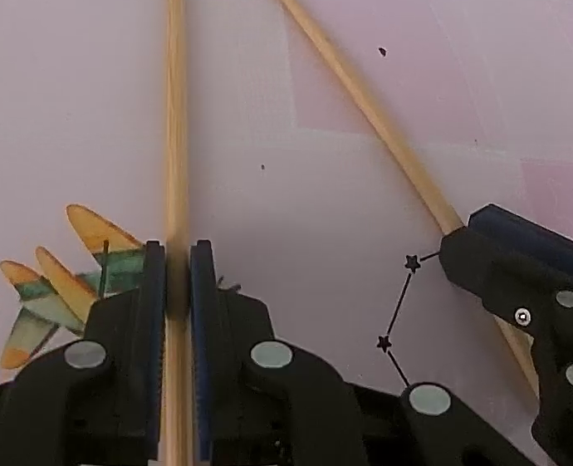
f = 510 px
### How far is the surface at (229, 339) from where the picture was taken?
About 9 cm.

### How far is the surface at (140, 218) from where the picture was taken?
About 14 cm.

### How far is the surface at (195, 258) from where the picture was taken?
About 11 cm.

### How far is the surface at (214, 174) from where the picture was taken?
About 15 cm.

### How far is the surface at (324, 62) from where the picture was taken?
About 18 cm.

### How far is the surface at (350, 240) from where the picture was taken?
About 15 cm.

